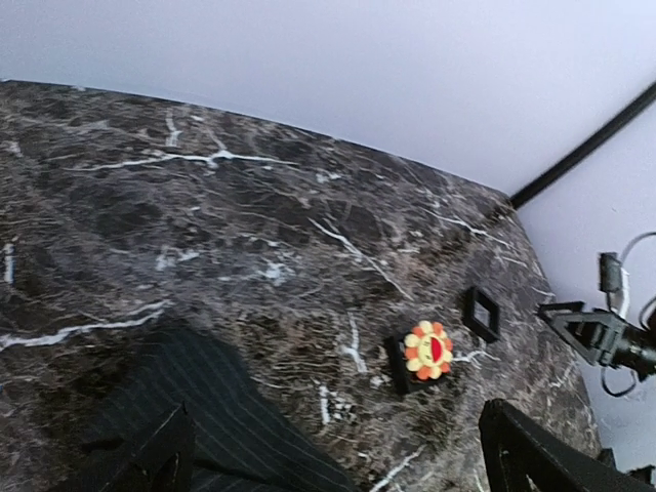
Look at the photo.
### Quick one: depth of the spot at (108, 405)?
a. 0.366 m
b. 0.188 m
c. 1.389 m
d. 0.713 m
b

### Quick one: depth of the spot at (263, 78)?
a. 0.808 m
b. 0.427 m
b

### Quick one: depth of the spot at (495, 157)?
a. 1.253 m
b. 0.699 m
b

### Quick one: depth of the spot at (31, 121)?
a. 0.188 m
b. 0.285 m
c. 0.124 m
b

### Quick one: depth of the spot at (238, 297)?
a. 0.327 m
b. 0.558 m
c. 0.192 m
a

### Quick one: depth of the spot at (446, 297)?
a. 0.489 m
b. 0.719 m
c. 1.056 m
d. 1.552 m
a

